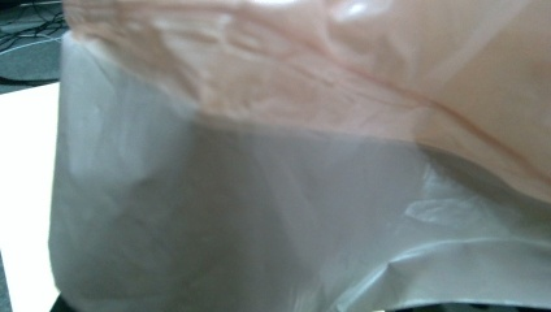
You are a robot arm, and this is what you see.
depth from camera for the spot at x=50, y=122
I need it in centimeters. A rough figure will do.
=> It's roughly 35cm from the lens.
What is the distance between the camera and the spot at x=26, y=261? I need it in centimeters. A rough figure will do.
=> About 24cm from the camera.
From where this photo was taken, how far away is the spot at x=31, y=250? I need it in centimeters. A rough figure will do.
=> Close to 24cm.
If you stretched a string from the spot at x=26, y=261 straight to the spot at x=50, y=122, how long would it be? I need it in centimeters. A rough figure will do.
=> Around 19cm, point to point.
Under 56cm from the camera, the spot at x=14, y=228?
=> Yes
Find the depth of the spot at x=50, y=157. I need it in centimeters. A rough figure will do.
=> It's about 31cm away.
